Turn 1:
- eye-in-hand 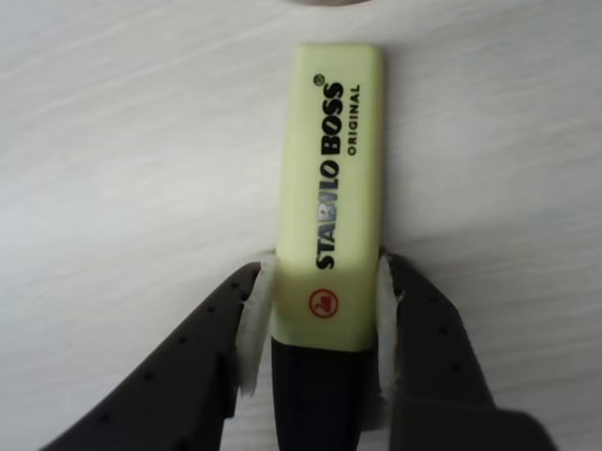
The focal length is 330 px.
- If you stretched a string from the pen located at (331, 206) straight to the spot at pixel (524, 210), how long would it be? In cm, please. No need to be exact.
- 7 centimeters.
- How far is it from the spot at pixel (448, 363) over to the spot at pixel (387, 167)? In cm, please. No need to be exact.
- 7 centimeters.
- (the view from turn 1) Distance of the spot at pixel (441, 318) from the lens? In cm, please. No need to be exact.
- 8 centimeters.
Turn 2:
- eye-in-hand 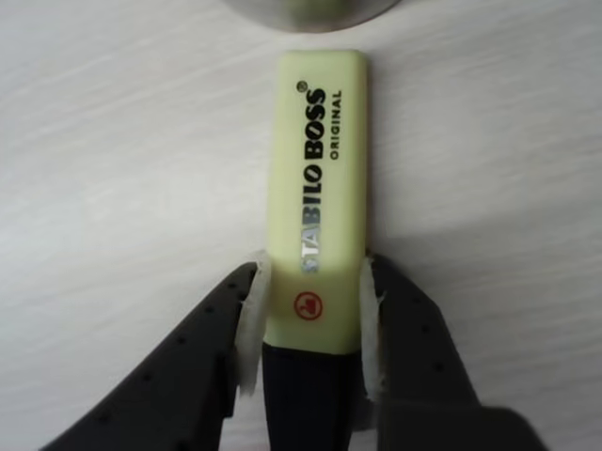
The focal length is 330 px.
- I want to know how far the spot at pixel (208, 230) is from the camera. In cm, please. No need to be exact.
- 14 centimeters.
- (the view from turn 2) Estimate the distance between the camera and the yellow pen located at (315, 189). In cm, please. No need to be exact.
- 11 centimeters.
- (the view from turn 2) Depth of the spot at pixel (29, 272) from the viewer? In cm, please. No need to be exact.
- 15 centimeters.
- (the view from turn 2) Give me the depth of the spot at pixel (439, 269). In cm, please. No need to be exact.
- 12 centimeters.
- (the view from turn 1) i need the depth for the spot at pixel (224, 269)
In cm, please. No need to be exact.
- 13 centimeters.
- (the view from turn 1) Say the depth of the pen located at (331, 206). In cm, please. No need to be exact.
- 11 centimeters.
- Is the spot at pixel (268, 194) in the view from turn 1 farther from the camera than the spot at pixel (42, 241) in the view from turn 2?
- No.
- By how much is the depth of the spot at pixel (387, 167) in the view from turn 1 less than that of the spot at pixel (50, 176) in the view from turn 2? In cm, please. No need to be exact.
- 3 centimeters.
